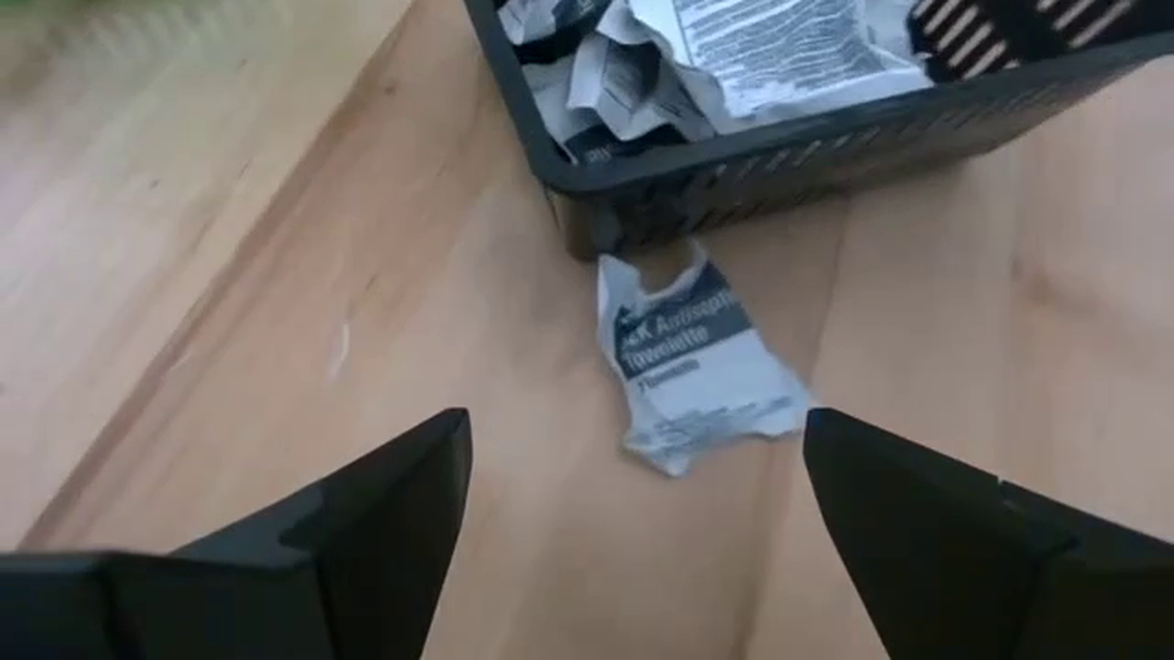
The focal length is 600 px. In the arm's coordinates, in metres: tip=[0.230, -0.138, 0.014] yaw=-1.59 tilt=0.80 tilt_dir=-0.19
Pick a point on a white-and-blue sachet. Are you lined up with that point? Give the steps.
White-and-blue sachet: at (697, 358)
Spot straight below the gripper: (622, 464)
Offset right in the image ≈ 0.016 m
Offset up in the image ≈ 0.023 m
Image right, in the arm's axes = (cos(yaw), sin(yaw)) = (cos(-1.59), sin(-1.59)) = (-0.019, -1.000)
Image up, in the arm's axes = (-sin(yaw), cos(yaw)) = (1.000, -0.019)
Move = offset right × image right + offset up × image up = 0.016 × (-0.019, -1.000) + 0.023 × (1.000, -0.019) = (0.023, -0.016) m
Target = tip + move = (0.230, -0.138) + (0.023, -0.016) = (0.253, -0.154) m
Length of the move = √(0.023² + (-0.016)²) = 0.028 m
Lined up (within 0.02 m)? 0.028 ≥ 0.02, so no
